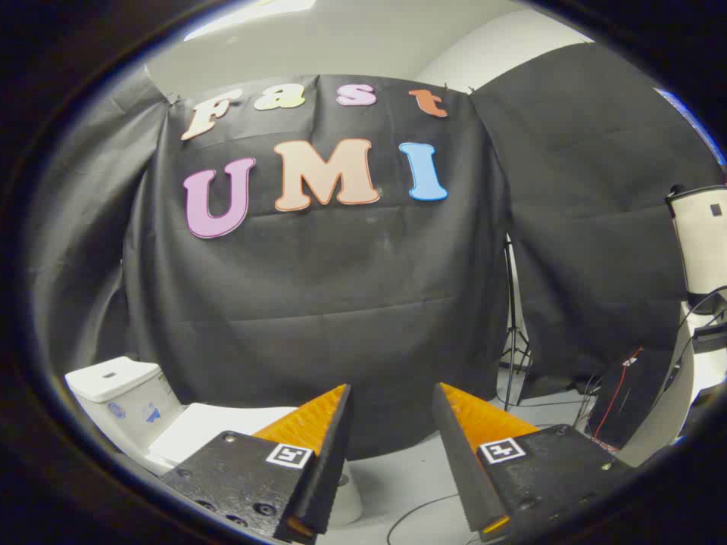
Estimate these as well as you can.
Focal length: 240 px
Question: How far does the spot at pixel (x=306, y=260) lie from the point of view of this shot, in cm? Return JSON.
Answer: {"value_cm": 71.4}

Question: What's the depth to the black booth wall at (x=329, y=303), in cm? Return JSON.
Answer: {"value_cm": 71.6}

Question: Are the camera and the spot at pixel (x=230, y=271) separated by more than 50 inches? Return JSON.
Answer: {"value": false}

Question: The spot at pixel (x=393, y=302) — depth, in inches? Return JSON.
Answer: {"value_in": 29.4}

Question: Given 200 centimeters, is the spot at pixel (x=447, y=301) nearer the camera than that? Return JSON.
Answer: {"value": true}

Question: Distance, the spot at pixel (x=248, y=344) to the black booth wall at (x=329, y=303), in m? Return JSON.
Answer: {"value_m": 0.307}

